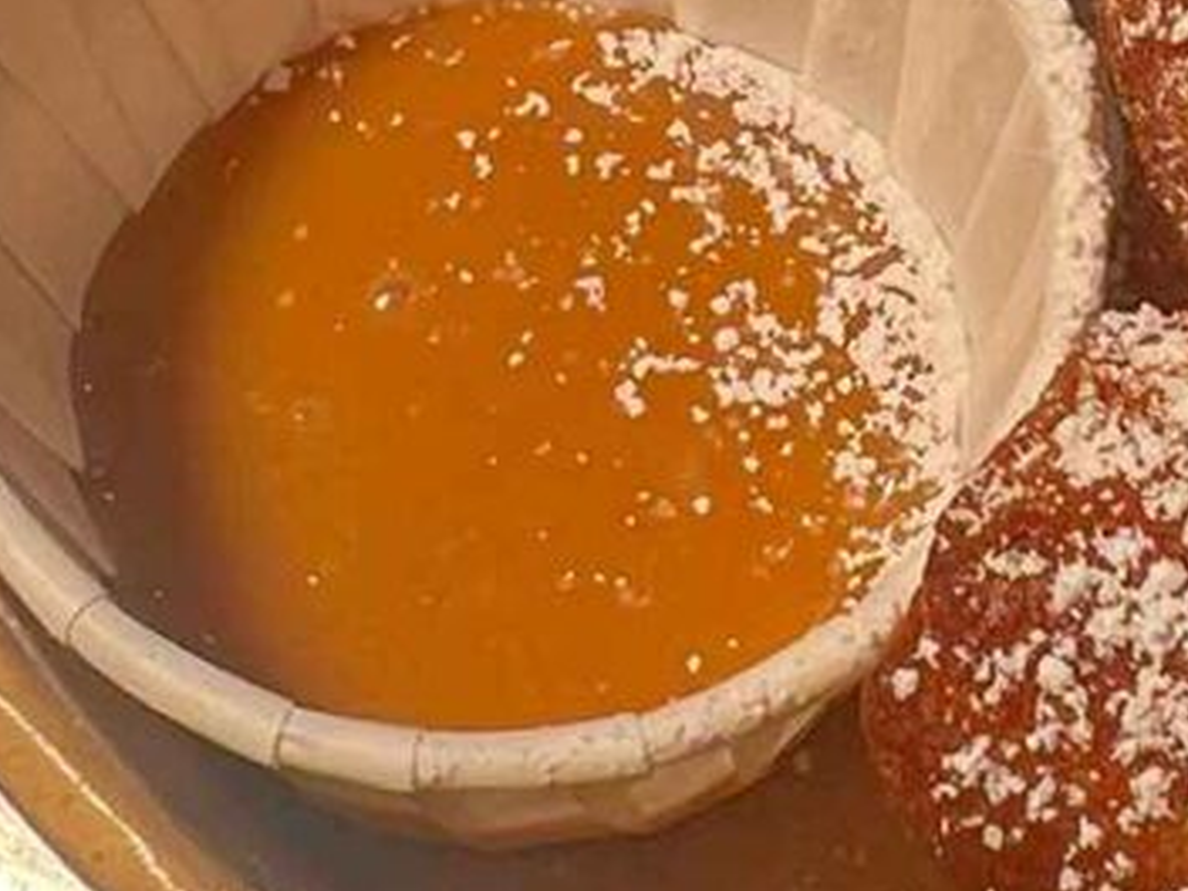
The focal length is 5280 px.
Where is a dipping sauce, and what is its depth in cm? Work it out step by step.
Pixel: (514, 372)
Opposite edges: (86, 426), (950, 315)
Size in pixels = √((950 − 86)² + (426 − 315)²) = 871 px
Actual size ≈ 4.8 cm
Depth = focal length × actual size ÷ size in pixels = 5280 × 4.8 ÷ 871 = 29.1 cm
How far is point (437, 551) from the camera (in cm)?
28.4
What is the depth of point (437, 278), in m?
0.293
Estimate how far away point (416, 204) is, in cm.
29.7
